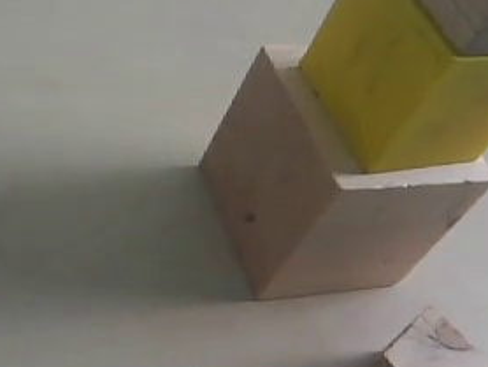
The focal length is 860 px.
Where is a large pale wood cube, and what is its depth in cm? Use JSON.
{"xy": [315, 225], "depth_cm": 33.5}
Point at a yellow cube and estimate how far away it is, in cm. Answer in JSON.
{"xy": [411, 104], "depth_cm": 30.5}
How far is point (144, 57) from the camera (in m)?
0.449
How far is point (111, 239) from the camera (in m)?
0.368
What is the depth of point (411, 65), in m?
0.302
